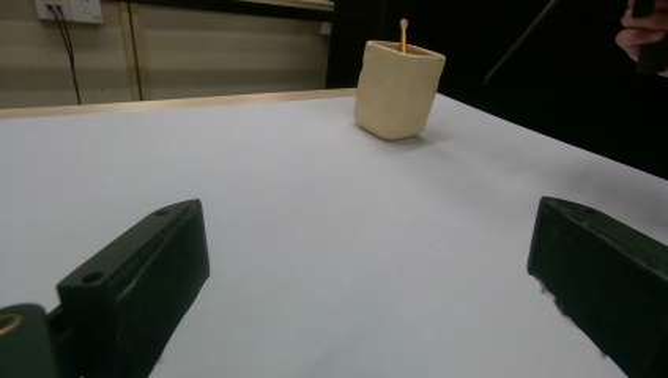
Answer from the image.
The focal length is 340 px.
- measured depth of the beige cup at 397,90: 16.0 in
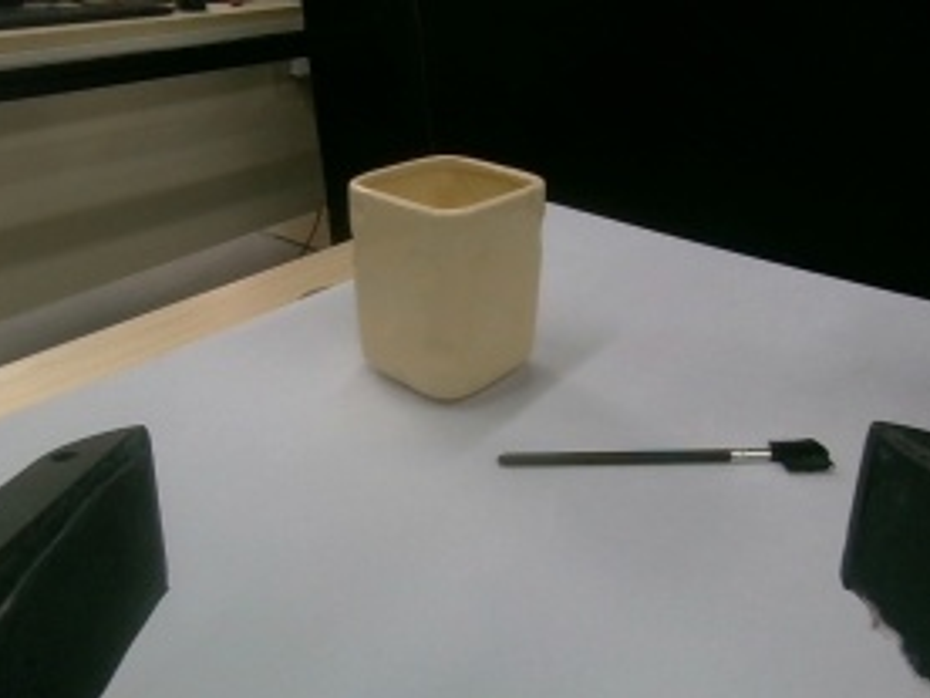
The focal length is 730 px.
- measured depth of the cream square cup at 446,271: 13.8 in
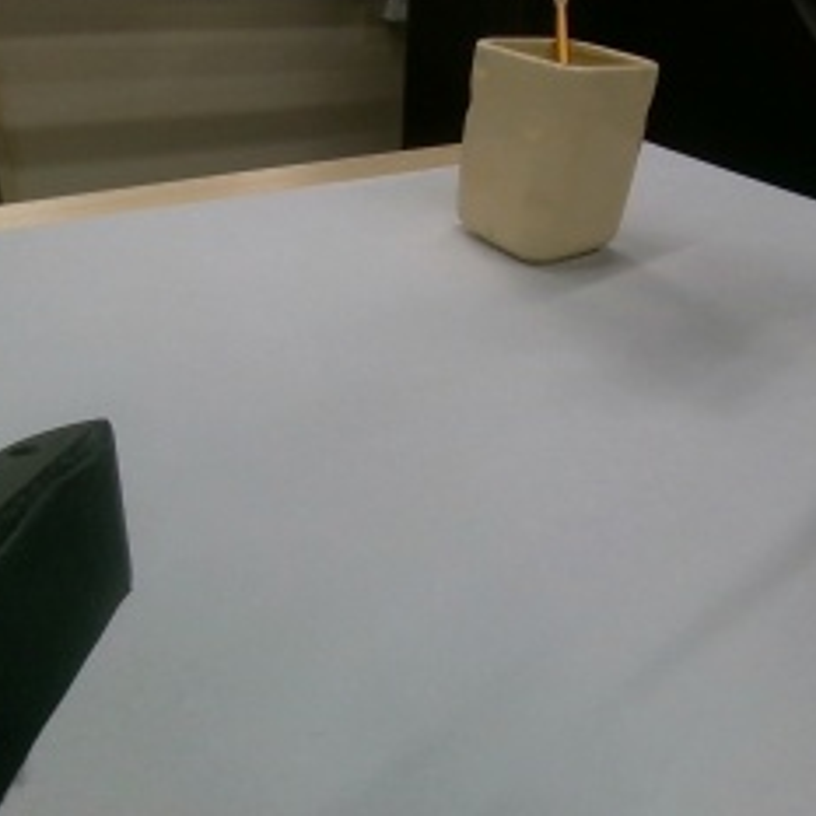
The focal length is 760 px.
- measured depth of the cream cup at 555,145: 15.6 in
